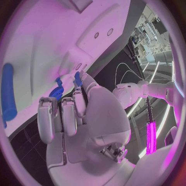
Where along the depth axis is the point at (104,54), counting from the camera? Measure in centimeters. 23.9 cm
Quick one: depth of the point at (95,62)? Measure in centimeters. 25.3 cm
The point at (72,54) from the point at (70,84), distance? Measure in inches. 6.4 in
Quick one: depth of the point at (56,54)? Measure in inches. 2.7 in
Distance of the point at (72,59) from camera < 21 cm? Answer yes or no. Yes
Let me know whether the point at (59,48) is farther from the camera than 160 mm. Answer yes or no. No
